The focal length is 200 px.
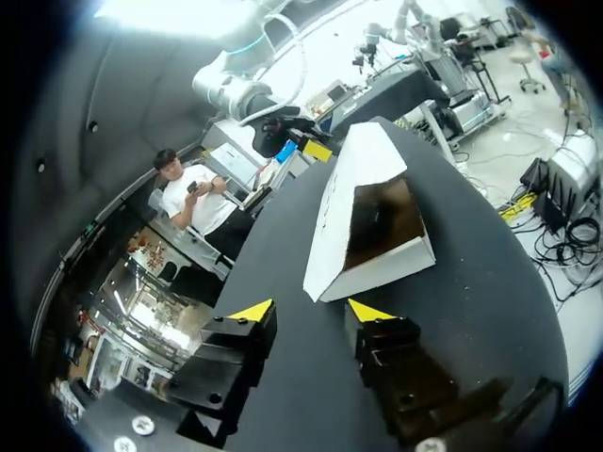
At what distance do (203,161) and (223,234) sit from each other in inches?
114.89

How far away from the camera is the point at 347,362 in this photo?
0.164 m

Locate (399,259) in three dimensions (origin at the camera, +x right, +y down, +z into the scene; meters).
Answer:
(0.081, 0.024, 0.166)

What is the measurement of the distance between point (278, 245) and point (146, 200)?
3671 mm

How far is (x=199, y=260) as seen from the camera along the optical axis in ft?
9.794

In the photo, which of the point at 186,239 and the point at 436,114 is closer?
the point at 436,114

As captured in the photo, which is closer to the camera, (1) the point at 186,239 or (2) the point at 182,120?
(1) the point at 186,239

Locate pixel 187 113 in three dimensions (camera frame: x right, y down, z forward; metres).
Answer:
(-2.863, -2.779, 3.334)

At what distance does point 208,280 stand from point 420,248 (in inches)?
80.13

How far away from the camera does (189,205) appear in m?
1.212

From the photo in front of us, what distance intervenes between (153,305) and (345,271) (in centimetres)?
432.8

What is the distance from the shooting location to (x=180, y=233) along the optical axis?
2.946m

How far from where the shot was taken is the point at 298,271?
348 mm

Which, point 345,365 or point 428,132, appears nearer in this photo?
point 345,365

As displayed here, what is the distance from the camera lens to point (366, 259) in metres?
0.184

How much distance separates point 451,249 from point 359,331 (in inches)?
5.43

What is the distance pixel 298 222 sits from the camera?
49.5 centimetres

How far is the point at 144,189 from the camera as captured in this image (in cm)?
269.4

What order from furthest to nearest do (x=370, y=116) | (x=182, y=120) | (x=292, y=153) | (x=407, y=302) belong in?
(x=182, y=120) > (x=292, y=153) > (x=370, y=116) > (x=407, y=302)

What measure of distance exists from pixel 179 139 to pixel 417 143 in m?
4.596

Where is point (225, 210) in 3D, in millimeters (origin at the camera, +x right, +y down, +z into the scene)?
(-647, -171, 1421)

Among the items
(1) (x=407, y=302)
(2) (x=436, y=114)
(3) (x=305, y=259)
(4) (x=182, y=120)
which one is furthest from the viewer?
(4) (x=182, y=120)

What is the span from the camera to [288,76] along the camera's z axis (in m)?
3.430
